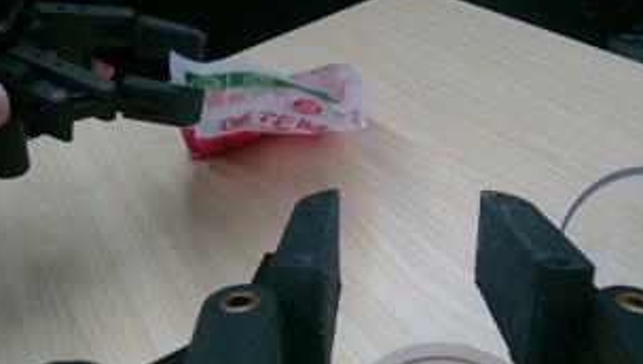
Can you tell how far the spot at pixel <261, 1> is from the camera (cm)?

Roughly 107.2 cm from the viewpoint.

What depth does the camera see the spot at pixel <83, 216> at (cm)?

It's about 39.3 cm away.

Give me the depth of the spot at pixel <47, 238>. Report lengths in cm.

38.2 cm from the camera.

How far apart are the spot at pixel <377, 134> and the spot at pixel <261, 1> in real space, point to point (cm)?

Roughly 78.0 cm.

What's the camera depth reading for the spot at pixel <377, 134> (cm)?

That's 40.9 cm.

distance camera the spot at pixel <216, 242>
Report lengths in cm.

It's 34.6 cm away.

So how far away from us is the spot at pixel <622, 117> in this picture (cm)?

The camera is 37.3 cm from the spot at pixel <622, 117>.

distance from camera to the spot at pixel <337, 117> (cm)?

It's about 34.7 cm away.

